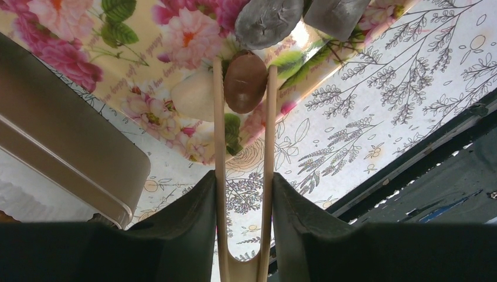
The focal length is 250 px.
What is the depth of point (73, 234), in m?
0.03
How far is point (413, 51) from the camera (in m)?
0.16
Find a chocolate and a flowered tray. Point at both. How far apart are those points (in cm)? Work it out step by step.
Chocolate: at (245, 79), depth ≈ 13.8 cm
Flowered tray: at (128, 46), depth ≈ 14.0 cm
Difference in the image plane ≈ 6.9 cm
Depth difference = 14.0 - 13.8 = 0.2 cm
Straight-line distance = √(difference in the image plane² + depth difference²) = √(6.9² + 0.2²) = 6.9 cm
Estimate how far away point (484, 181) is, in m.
0.23
